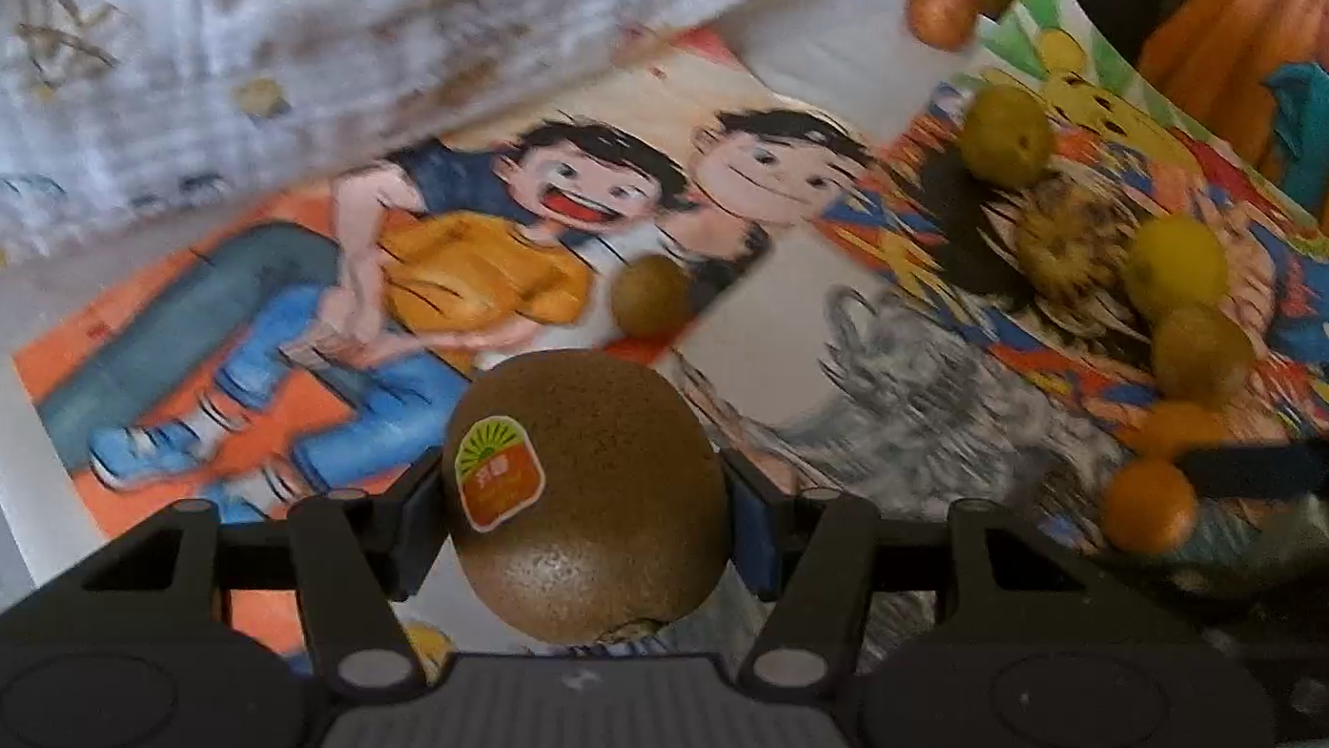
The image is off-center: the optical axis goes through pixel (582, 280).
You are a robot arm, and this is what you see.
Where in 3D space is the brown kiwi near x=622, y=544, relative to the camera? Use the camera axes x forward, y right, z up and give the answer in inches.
4.3, 0.2, -1.6
